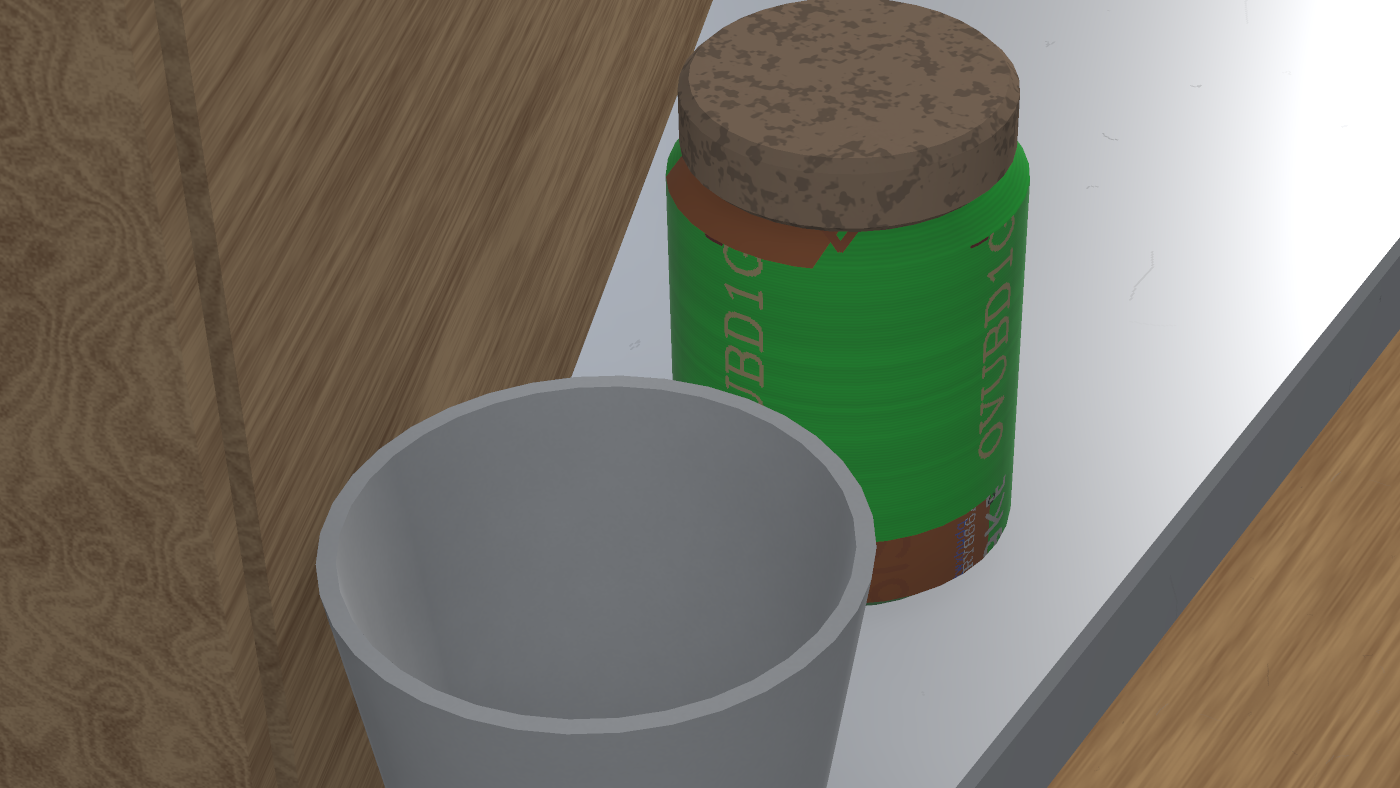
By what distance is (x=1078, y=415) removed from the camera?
0.577m

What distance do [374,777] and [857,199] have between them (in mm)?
128

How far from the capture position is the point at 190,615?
1.279ft

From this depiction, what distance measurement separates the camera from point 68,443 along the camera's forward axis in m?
0.375

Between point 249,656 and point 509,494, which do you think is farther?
point 509,494

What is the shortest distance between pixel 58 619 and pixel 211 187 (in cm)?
7.7

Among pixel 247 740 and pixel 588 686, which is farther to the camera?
pixel 588 686

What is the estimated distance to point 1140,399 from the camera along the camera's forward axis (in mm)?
581

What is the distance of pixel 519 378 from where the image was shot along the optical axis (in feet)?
1.780

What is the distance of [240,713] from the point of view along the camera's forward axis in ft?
1.312

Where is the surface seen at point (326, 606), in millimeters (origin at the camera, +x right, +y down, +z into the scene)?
(-55, 31, 401)

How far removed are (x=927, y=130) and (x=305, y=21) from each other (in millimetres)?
128

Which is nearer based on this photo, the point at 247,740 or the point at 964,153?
the point at 247,740

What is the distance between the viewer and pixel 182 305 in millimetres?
360

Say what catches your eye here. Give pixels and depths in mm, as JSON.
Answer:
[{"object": "jar", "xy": [861, 258], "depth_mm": 476}]

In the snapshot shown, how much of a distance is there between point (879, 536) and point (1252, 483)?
11.0 centimetres

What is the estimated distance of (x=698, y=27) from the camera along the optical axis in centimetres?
70.9

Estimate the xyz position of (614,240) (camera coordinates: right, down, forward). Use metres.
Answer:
(-0.020, -0.035, 0.625)
